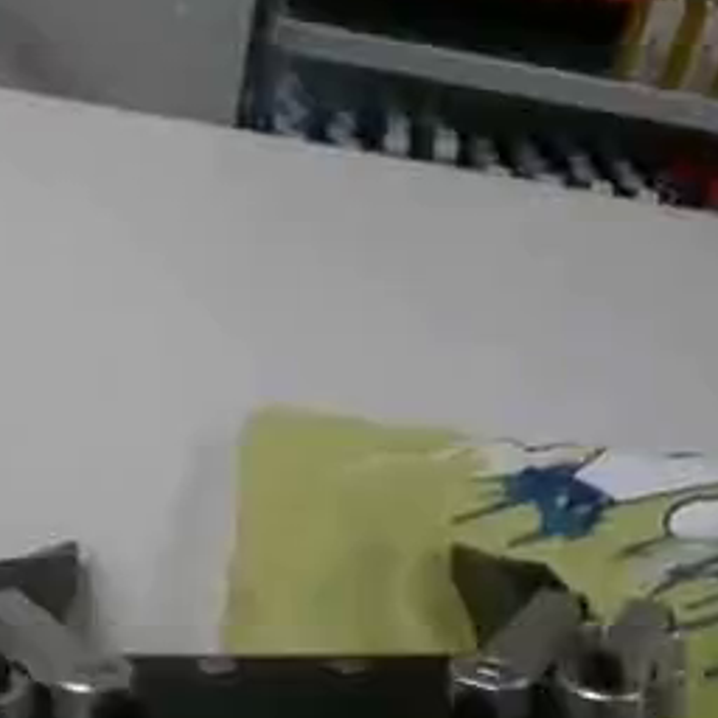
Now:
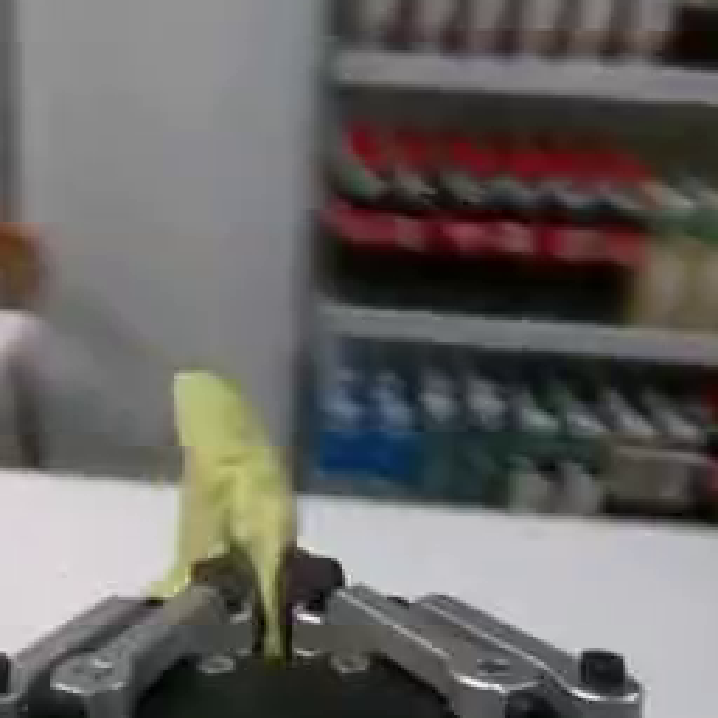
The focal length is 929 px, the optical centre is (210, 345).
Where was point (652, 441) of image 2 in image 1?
hidden
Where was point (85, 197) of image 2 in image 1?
out of view
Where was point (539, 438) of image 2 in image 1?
hidden
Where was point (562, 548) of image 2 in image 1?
[525, 203]
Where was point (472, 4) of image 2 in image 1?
out of view
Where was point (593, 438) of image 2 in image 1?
hidden
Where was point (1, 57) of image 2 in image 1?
out of view
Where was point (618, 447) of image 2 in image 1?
hidden
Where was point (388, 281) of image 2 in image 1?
out of view
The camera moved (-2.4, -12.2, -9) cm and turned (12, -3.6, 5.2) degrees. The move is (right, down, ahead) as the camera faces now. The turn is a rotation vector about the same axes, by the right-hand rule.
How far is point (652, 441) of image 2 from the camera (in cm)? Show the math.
Same point in image 1: hidden, so can't triangulate
Estimated depth: about 137.6 cm
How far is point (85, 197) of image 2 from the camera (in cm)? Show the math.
Same point in image 1: out of view, so can't triangulate
Estimated depth: about 196.8 cm
